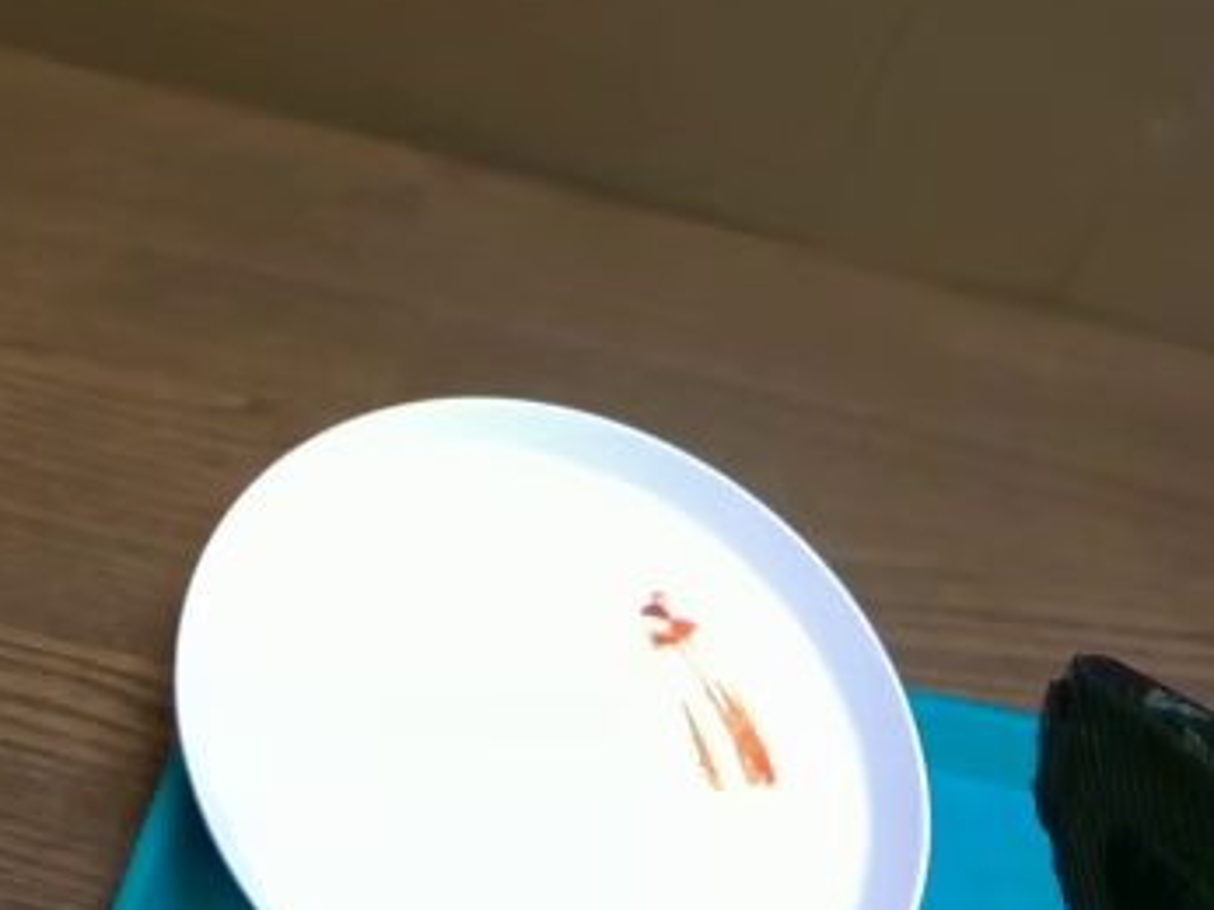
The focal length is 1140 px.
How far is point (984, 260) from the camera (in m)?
0.631
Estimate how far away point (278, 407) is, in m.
0.403
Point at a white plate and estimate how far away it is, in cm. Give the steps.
Position in the image: (470, 768)
Edge pixels: (176, 665), (890, 665)
Size in the image = 890 - 176 = 714 px
Real size ~ 18.6 cm
Depth = focal length * real size / size in the image = 1140 * 18.6 / 714 = 29.7 cm
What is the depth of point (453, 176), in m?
0.606
